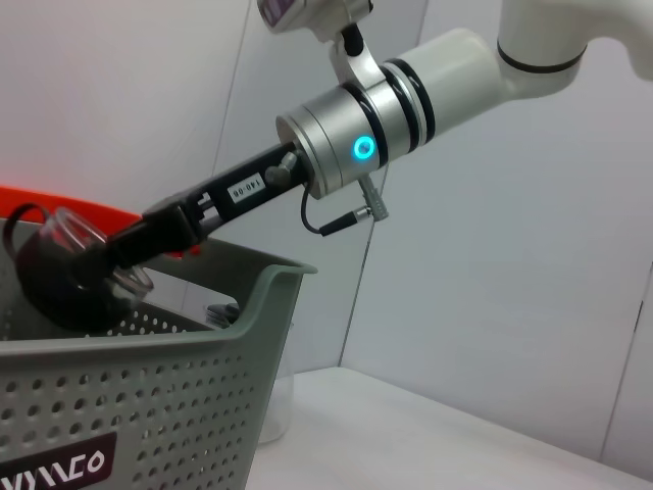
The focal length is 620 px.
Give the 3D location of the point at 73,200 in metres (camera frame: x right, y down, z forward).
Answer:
(-0.198, -0.039, 0.503)

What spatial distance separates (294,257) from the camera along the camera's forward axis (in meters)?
0.838

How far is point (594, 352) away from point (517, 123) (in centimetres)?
34.6

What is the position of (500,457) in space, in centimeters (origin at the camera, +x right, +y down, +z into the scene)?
(21.2, 24.6, 73.8)

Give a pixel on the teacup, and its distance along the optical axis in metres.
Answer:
(56, 276), 0.401 metres

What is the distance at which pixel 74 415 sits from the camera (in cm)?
25.1

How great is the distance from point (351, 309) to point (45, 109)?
24.29 inches

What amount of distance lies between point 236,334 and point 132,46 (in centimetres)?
34.1

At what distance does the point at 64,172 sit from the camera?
1.701 feet

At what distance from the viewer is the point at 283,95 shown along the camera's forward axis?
742 mm

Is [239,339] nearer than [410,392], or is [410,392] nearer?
[239,339]

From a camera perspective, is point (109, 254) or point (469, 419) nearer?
point (109, 254)

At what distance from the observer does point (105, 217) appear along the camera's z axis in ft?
1.650

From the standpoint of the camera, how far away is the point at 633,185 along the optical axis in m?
0.851

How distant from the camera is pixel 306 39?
75.8 centimetres

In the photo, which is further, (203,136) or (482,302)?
(482,302)

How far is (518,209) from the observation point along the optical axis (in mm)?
914

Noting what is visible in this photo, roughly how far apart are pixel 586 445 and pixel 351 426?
349 millimetres
